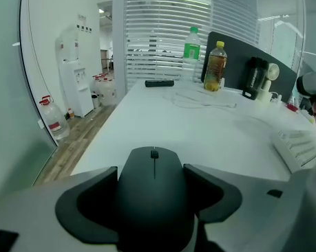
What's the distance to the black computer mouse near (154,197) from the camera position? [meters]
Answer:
0.071 meters
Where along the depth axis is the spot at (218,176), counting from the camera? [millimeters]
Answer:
71 millimeters
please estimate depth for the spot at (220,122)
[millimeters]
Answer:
213 millimeters
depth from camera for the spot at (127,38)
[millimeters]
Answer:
370 millimeters
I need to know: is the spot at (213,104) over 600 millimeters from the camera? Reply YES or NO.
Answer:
NO
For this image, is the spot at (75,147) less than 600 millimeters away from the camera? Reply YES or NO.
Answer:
NO
